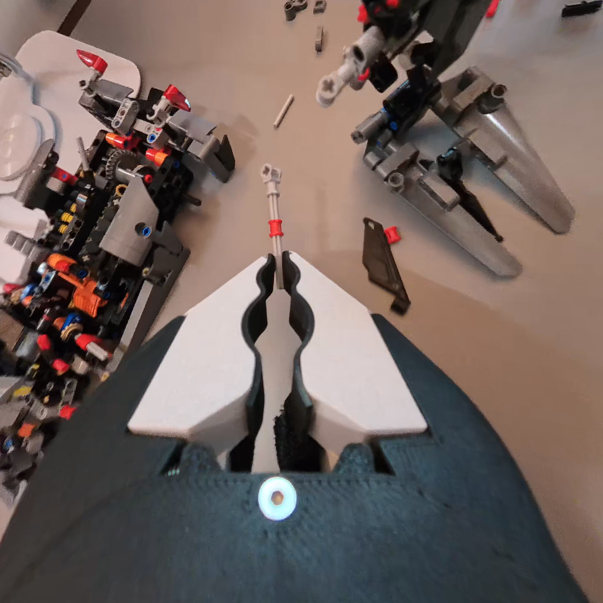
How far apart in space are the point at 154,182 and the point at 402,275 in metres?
0.164

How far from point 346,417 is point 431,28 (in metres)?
0.133

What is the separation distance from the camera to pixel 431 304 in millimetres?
170

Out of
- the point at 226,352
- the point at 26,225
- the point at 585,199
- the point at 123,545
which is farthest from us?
the point at 26,225

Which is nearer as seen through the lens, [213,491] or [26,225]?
[213,491]

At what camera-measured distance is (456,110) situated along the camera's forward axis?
0.512 feet

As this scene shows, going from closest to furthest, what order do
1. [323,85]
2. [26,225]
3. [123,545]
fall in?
1. [123,545]
2. [323,85]
3. [26,225]

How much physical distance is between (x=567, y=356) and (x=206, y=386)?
17.0 cm

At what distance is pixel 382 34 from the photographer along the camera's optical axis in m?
0.096

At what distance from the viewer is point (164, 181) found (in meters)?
0.185

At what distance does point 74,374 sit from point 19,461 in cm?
5.7

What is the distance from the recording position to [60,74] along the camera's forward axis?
249 mm

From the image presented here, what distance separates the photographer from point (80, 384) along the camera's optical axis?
0.653 ft

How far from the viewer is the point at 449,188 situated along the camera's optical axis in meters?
0.160

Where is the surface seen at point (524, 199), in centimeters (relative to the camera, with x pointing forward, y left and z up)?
(16.3, -11.3, 5.4)

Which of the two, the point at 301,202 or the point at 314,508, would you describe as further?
the point at 301,202

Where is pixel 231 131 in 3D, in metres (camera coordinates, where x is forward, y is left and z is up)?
(0.211, 0.052, 0.124)

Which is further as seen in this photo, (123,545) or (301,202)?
(301,202)

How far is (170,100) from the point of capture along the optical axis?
16.2 centimetres

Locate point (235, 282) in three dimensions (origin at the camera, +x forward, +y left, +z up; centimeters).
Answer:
(10.9, 2.5, 0.7)

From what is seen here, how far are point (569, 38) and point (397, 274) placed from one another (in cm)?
16.3

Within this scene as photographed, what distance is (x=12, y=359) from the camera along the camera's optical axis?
169 millimetres

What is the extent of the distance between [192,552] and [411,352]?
64 mm
